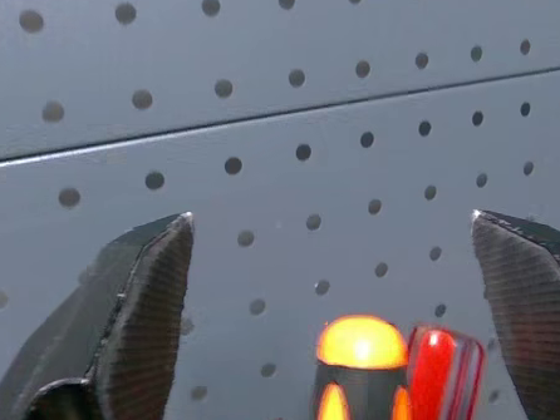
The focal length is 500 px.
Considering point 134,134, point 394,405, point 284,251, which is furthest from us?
point 284,251

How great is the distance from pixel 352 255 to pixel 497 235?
4.09 inches

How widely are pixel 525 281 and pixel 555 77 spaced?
17.7 cm

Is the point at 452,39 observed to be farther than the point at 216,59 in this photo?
Yes

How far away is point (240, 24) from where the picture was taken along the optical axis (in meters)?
0.166

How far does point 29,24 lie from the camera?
14.4 cm

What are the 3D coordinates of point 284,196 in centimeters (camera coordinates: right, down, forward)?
(0.2, -0.5, 18.3)

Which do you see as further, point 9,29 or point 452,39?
point 452,39

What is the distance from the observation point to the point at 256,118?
0.175 metres

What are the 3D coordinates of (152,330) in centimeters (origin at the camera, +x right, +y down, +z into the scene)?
(-2.0, 1.9, 7.7)

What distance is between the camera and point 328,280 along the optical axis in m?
0.196

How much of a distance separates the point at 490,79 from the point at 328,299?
0.116m

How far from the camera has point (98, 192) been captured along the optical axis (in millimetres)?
160

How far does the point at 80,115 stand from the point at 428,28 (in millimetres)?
135

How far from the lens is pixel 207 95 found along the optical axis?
0.547ft

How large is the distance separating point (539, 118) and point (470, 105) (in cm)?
4.1

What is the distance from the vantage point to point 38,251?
15.7cm

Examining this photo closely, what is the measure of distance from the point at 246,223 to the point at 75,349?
11.7cm

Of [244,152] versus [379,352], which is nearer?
[379,352]

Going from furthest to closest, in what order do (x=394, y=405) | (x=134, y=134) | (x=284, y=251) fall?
(x=284, y=251) → (x=134, y=134) → (x=394, y=405)

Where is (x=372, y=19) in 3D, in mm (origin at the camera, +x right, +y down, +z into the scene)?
(35, -73, 183)

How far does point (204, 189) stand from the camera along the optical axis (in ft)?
0.566

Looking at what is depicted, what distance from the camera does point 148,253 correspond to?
0.268 ft
